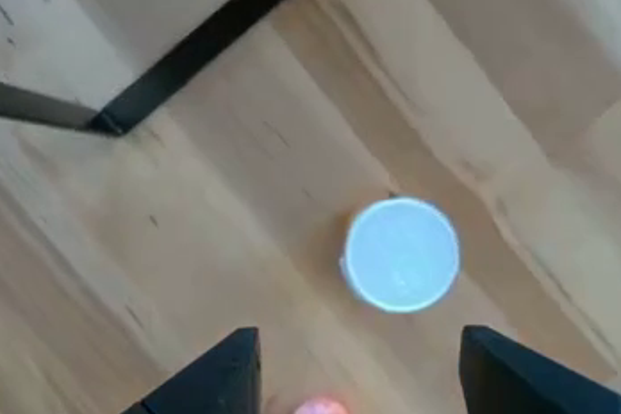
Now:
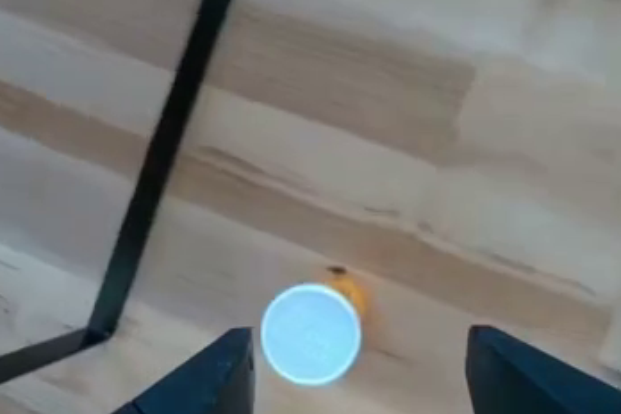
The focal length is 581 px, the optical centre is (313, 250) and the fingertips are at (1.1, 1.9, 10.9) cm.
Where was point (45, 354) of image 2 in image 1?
[36, 109]
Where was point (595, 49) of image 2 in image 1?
out of view
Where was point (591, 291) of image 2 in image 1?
[607, 343]
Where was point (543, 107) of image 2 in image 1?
out of view
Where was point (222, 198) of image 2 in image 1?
[321, 61]
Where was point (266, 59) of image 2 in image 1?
out of view
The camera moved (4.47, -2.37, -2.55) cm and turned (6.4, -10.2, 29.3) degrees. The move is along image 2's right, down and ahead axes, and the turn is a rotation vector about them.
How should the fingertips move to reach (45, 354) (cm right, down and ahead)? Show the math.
Same point in image 1: (36, 109)
Lens distortion: small
Corrected for the turn = (36, 109) rotated by (-6.4, 10.2, -29.3) degrees = (137, 297)
Parallax in x = 137 - 45 = 92 px
Pixels from centre = 137 - 313 = -176 px
Depth = (focal length · move right - pixels from centre · move ahead) / parallax = (581 · 4.47 - (-176) · (-2.55)) / 92 = (2597.07 - 448.8) / 92 = 2148.27 / 92 = 23.4 cm
Right of the camera = (x - centre x) · depth / focal length = (45 - 313) · 23.4 / 581 = -10.8 cm
Down from the camera = (y - centre y) · depth / focal length = (354 - 250) · 23.4 / 581 = 4.2 cm
Offset = (right, down, depth) - fingertips = (-10.8, 4.2, 23.4) - (1.1, 1.9, 10.9) = (-11.9, 2.3, 12.5) cm
If I closed now, would that point be between the fingertips? no
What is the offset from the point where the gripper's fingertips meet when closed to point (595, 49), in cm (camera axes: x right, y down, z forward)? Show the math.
Same point in image 1: out of view, so can't triangulate
Depth by eye ≈ 19.7 cm
Right of the camera = (x - centre x) · depth / focal length = (595 - 313) · 19.7 / 581 = 9.6 cm
Down from the camera = (y - centre y) · depth / focal length = (49 - 250) · 19.7 / 581 = -6.8 cm
Offset = (right, down, depth) - fingertips = (9.6, -6.8, 19.7) - (1.1, 1.9, 10.9) = (8.5, -8.7, 8.8) cm
If I closed now, would that point be between the fingertips? no
